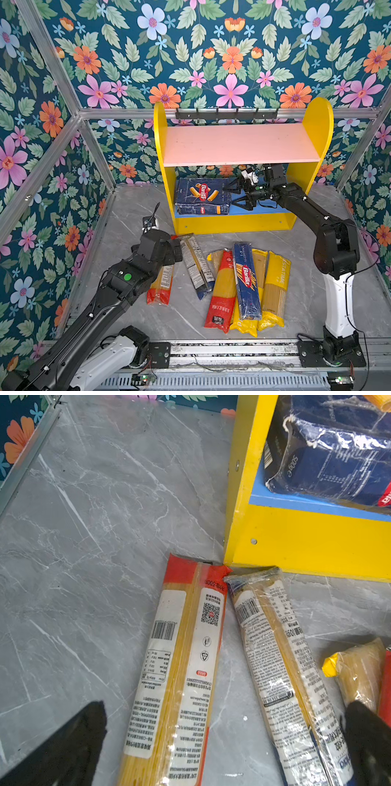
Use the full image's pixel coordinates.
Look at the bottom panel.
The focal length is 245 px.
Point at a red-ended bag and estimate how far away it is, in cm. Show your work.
Pixel: (179, 676)
Edges: (141, 672), (213, 687)
Size in pixels = √((213 - 141)² + (687 - 672)²) = 74 px
True size ≈ 8.1 cm
Distance from the camera = focal length × true size / size in pixels = 245 × 8.1 / 74 = 26.8 cm
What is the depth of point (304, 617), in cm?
34.2
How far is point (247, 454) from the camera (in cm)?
18.8
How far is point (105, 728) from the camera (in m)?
0.095
